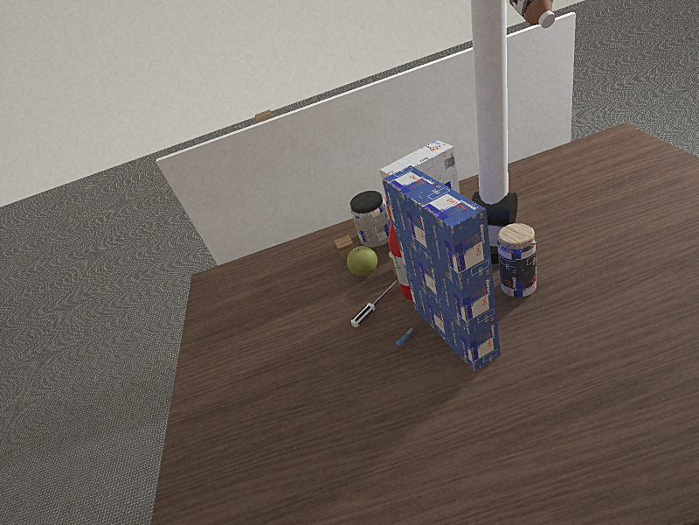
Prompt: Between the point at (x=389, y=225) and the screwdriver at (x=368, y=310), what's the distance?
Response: 0.256 m

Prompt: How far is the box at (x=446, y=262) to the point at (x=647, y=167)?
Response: 0.720 m

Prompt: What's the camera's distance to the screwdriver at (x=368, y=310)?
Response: 0.878 m

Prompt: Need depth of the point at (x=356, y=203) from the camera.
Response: 1.015 m

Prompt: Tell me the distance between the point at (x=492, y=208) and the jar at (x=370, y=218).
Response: 0.280 m

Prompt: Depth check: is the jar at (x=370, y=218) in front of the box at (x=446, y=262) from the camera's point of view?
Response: no

